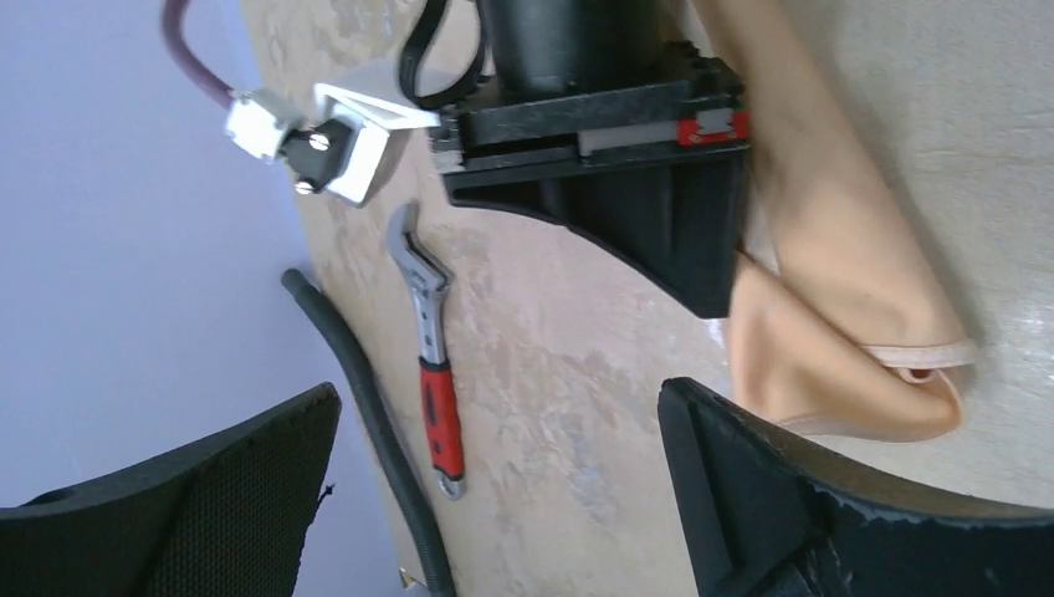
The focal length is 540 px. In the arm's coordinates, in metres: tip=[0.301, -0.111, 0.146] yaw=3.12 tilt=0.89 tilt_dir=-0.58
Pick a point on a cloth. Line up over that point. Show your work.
Cloth: at (847, 341)
Spot straight below the gripper: (694, 299)
Offset right in the picture ≈ 0.051 m
Offset up in the picture ≈ -0.009 m
Picture right, in the arm's axes = (cos(yaw), sin(yaw)) = (cos(3.12), sin(3.12)) = (-1.000, 0.022)
Picture up, in the arm's axes = (-sin(yaw), cos(yaw)) = (-0.022, -1.000)
Move = offset right * picture right + offset up * picture up = 0.051 * (-1.000, 0.022) + (-0.009) * (-0.022, -1.000) = (-0.051, 0.010) m
Target = tip + move = (0.301, -0.111) + (-0.051, 0.010) = (0.250, -0.101) m
Length of the move = sqrt((-0.051)^2 + 0.010^2) = 0.052 m
Lined up before moving (within 0.02 m)? 0.052 >= 0.02, so no
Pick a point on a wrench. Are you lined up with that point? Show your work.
Wrench: at (426, 276)
Spot straight below the gripper: (694, 299)
Offset right in the picture ≈ -0.214 m
Offset up in the picture ≈ -0.052 m, after correcting for the viewing angle (in raw pixels, the point is above the landing spot)
Picture right, in the arm's axes = (cos(yaw), sin(yaw)) = (cos(3.12), sin(3.12)) = (-1.000, 0.022)
Picture up, in the arm's axes = (-sin(yaw), cos(yaw)) = (-0.022, -1.000)
Move = offset right * picture right + offset up * picture up = -0.214 * (-1.000, 0.022) + (-0.052) * (-0.022, -1.000) = (0.215, 0.047) m
Target = tip + move = (0.301, -0.111) + (0.215, 0.047) = (0.516, -0.064) m
Length of the move = sqrt(0.215^2 + 0.047^2) = 0.220 m
Lined up (within 0.02 m)? 0.220 >= 0.02, so no
